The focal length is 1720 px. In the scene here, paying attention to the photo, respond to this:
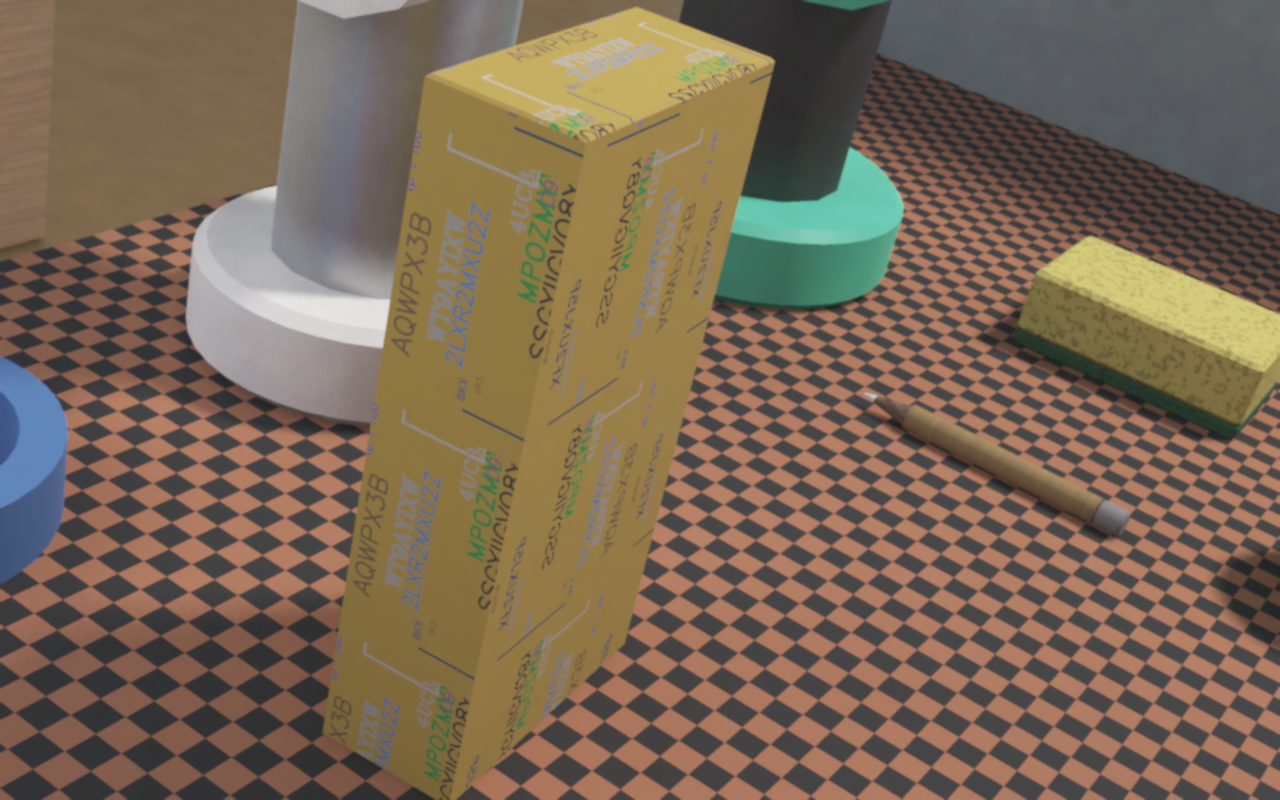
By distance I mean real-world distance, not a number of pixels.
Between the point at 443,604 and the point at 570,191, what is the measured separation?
105 millimetres

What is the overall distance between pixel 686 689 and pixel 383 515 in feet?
0.39

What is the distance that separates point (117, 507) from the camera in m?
0.48

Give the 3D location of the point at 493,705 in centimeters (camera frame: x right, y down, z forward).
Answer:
(-3.4, 7.2, 40.3)

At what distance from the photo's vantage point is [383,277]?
539mm

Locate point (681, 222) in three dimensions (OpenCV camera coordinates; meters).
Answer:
(0.009, -0.039, 0.382)

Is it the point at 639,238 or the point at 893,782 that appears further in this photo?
the point at 893,782

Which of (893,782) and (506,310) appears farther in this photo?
(893,782)

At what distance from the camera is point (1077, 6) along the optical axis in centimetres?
94.3

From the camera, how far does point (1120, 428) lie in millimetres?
654

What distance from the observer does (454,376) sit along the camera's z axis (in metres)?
0.36

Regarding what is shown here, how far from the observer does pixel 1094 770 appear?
0.47m

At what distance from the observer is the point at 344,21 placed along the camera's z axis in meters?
0.50

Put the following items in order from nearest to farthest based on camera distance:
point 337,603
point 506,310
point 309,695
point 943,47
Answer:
point 506,310, point 309,695, point 337,603, point 943,47

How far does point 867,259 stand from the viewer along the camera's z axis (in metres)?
0.69

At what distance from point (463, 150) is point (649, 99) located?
0.04m

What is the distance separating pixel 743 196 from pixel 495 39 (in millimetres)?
188

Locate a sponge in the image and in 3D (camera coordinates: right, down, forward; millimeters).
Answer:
(1154, 335), at (199, -25, 668)
